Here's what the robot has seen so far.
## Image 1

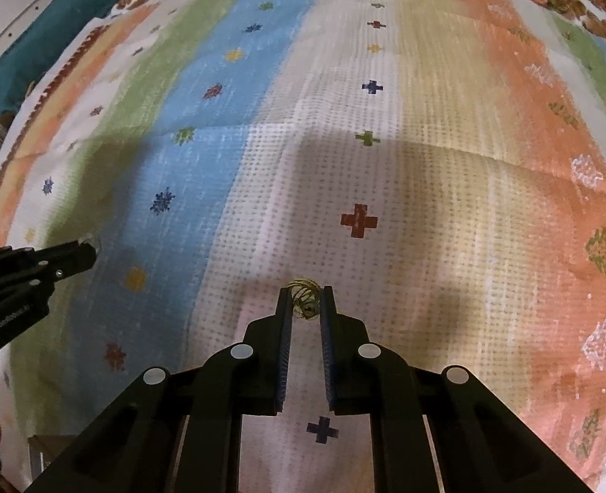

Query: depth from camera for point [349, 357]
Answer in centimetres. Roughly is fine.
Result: 8
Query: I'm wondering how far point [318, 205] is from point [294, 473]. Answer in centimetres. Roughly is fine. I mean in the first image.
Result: 15
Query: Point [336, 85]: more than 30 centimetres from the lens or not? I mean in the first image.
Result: no
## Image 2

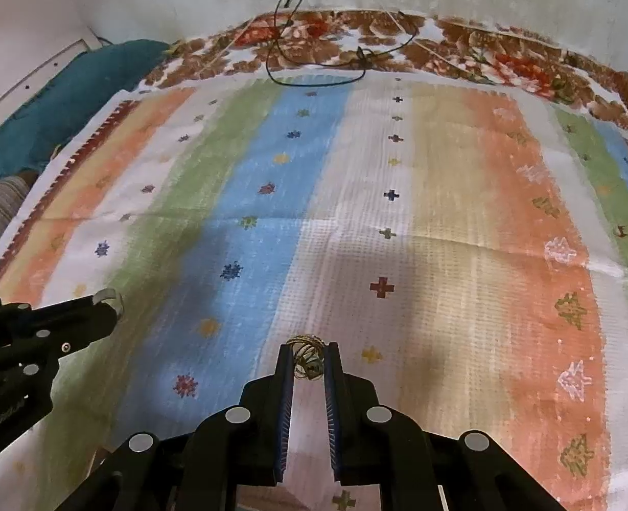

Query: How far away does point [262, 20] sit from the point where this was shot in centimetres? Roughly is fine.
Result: 71
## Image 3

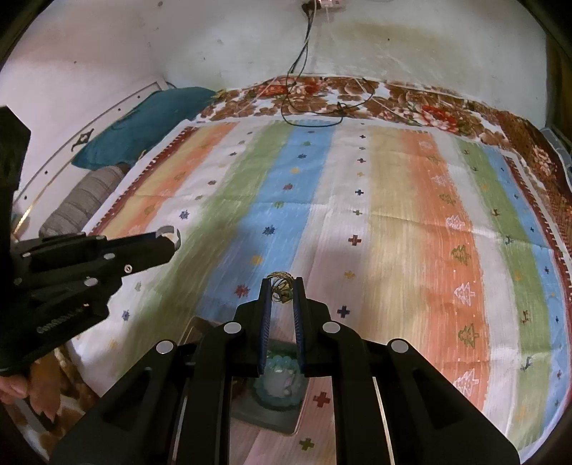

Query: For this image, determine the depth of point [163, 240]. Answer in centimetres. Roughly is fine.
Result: 13
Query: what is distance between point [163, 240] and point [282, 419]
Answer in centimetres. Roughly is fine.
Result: 22
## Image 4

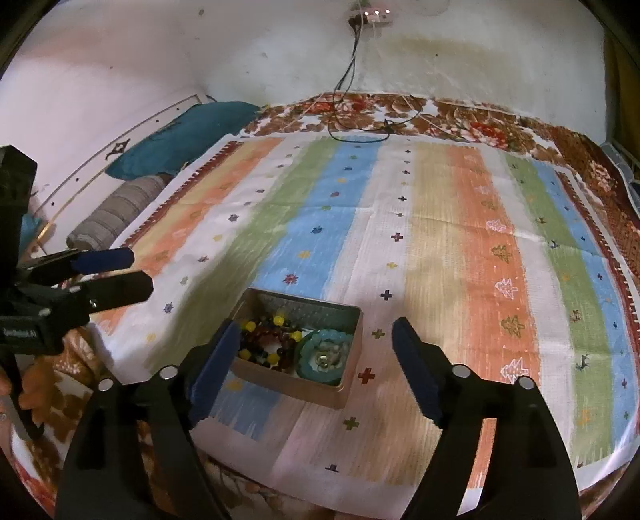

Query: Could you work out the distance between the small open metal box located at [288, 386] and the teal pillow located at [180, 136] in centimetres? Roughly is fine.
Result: 96
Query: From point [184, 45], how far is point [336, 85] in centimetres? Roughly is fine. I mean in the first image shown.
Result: 22
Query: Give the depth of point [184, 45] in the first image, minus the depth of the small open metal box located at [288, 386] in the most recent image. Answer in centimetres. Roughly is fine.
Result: 5
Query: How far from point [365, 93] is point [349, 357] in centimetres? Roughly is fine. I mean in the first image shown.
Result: 19
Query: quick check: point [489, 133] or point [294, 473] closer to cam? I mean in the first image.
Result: point [294, 473]
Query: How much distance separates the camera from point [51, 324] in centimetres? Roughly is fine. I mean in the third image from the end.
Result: 10
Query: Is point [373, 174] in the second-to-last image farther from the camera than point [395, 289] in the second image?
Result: yes
